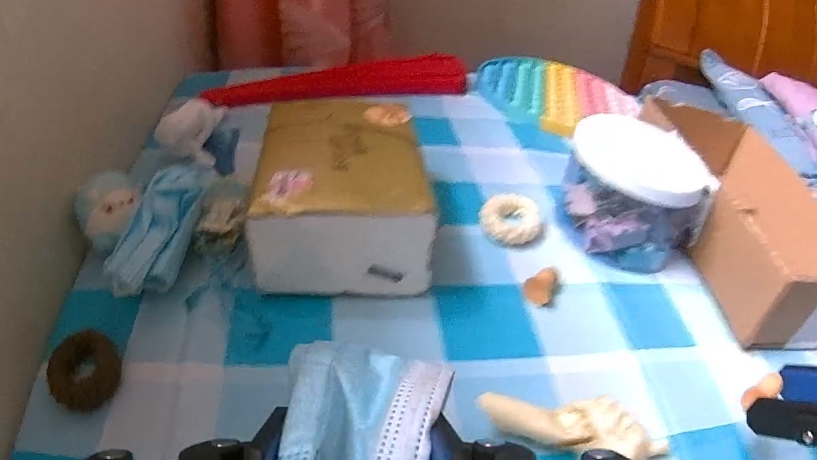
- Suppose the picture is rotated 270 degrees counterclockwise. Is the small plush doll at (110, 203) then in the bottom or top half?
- Top.
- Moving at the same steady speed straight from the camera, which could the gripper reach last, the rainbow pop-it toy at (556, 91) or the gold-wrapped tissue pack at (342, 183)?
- The rainbow pop-it toy.
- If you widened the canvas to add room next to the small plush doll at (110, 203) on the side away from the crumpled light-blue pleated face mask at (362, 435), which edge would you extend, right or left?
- Left.
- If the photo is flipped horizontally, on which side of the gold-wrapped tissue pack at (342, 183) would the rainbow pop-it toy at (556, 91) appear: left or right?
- Left.
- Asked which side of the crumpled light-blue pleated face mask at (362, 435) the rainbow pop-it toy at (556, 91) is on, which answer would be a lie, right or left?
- Left.
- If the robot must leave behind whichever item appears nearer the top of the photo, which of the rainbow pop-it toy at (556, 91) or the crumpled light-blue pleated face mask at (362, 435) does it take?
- The crumpled light-blue pleated face mask.
